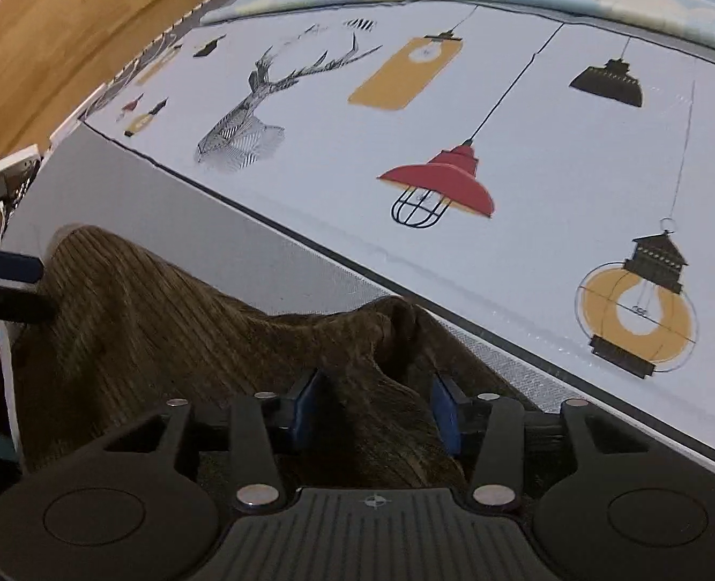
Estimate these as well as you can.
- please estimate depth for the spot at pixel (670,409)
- From where the picture was taken, the spot at pixel (670,409) is about 13.1 cm away.
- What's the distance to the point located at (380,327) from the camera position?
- Seen from the camera, the point located at (380,327) lies at a depth of 14.8 cm.
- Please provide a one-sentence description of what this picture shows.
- A crumpled dark brown ribbed cloth lies on a light surface decorated with illustrations of hanging lamps and an antlered deer, with black gripper parts visible along the bottom edge.
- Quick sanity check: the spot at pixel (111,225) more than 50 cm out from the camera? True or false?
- false
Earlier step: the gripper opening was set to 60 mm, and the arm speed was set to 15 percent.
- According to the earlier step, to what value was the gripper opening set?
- The gripper opening was set to 60 mm.
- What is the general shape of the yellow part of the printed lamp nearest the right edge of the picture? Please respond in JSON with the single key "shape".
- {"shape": "round"}
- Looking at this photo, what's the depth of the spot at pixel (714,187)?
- The scene depth at the spot at pixel (714,187) is 16.5 cm.
